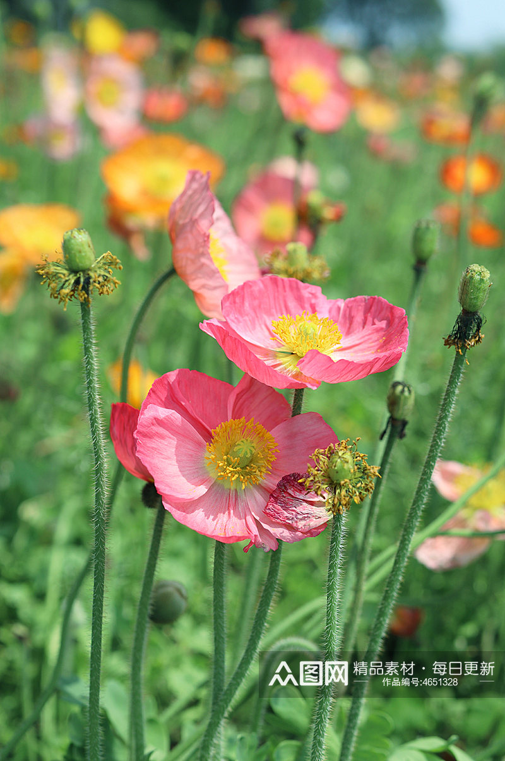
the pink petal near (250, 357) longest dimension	4.1 centimetres
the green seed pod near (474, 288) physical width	0.9 centimetres
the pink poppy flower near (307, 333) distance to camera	36.6 centimetres
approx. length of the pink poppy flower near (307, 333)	7.1 centimetres
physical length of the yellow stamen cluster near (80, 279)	2.5 centimetres
